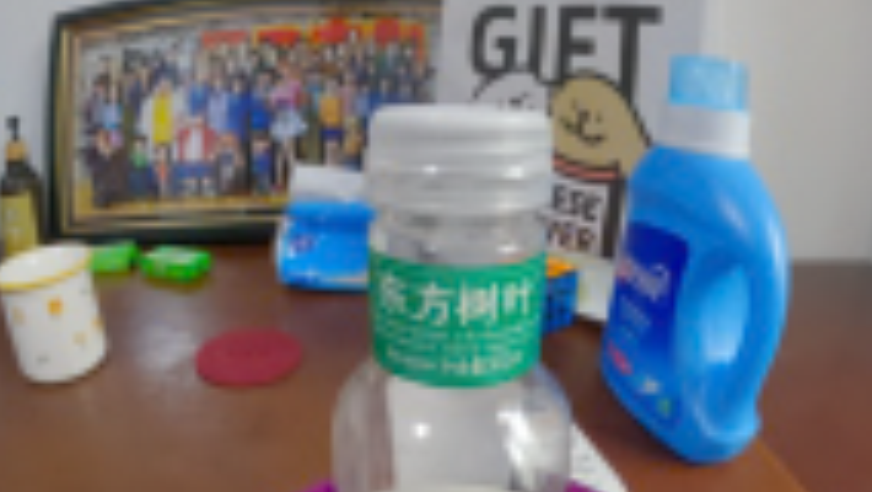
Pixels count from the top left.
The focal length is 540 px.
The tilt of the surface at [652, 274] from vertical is 2°.
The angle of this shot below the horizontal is 18°.
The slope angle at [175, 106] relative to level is 77°.
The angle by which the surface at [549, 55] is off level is 89°.
